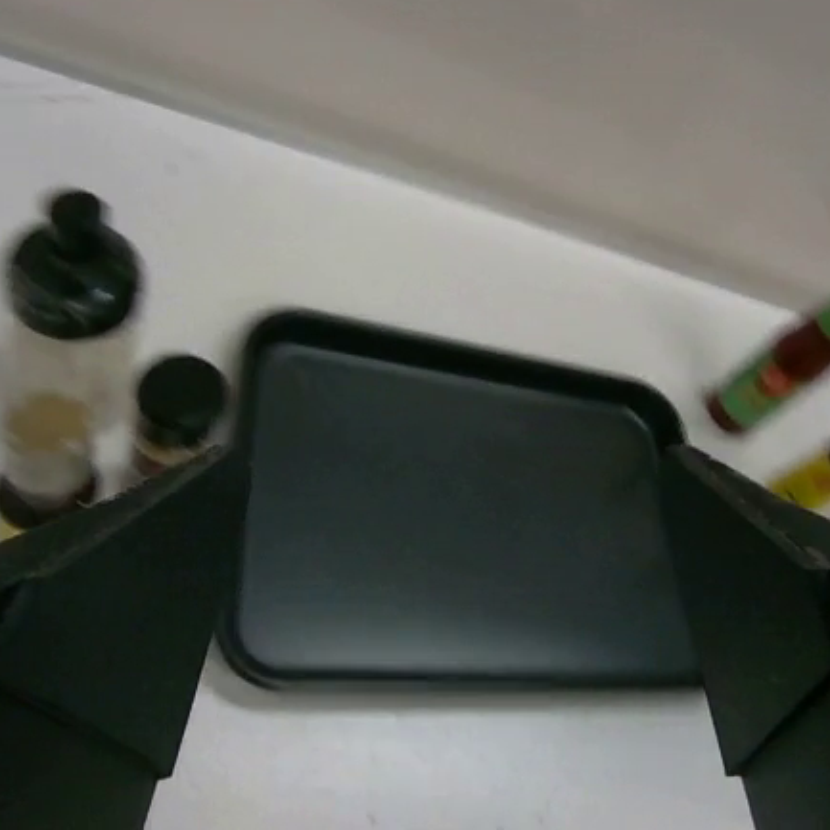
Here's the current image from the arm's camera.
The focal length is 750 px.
Right now, the black tray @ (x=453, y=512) is 13.3 inches from the gripper tips.
